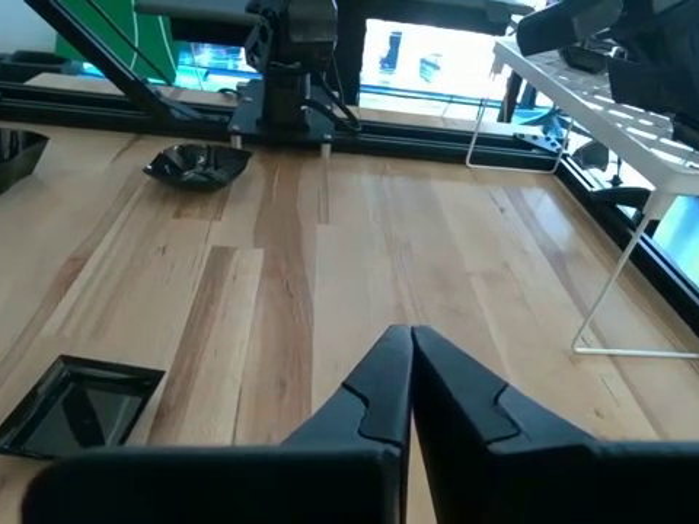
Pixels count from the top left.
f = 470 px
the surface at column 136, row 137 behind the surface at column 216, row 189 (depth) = 8 cm
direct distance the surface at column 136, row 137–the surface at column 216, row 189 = 16 cm
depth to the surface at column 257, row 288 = 37 cm
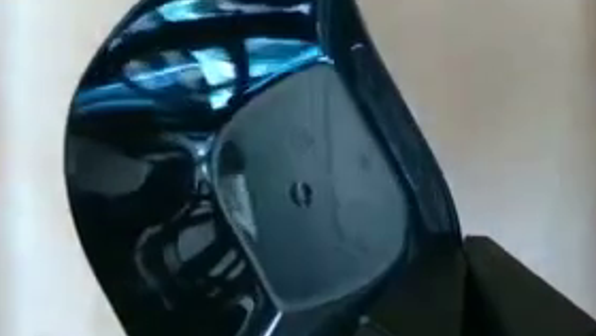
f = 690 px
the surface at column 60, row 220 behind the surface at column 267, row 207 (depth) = 17 cm
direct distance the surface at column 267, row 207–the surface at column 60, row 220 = 19 cm
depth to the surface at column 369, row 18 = 23 cm
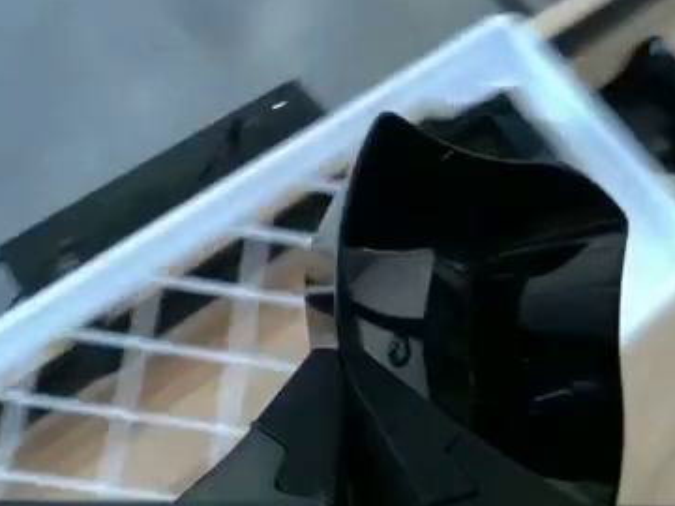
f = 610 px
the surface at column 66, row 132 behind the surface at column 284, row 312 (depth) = 83 cm
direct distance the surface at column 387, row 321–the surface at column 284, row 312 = 23 cm
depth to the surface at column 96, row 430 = 32 cm
